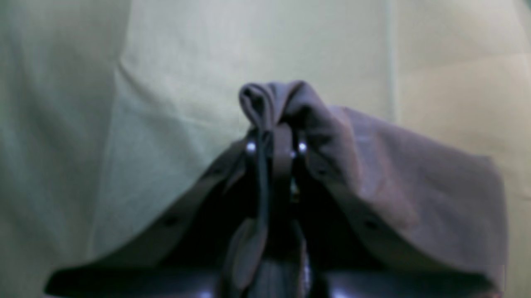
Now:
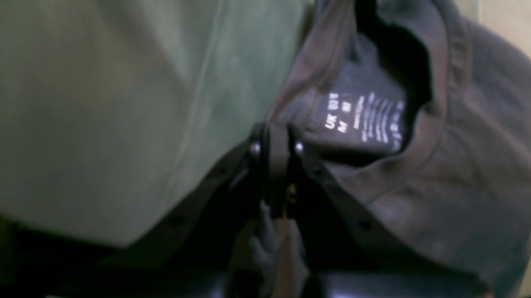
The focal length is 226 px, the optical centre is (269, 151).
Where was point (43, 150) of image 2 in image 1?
out of view
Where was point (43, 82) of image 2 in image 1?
out of view
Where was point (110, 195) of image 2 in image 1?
out of view
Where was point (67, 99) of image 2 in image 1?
out of view
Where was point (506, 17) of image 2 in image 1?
[428, 82]
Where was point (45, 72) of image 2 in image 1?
out of view
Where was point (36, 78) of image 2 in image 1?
out of view
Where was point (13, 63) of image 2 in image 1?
out of view
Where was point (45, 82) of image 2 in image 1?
out of view
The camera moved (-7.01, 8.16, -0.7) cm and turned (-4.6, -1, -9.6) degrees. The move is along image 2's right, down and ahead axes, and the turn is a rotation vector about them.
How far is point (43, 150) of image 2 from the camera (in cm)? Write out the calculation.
Match in image 1: out of view, so can't triangulate
Estimated depth ≈ 13.3 cm
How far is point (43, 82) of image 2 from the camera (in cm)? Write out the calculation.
Match in image 1: out of view, so can't triangulate
Estimated depth ≈ 13.6 cm
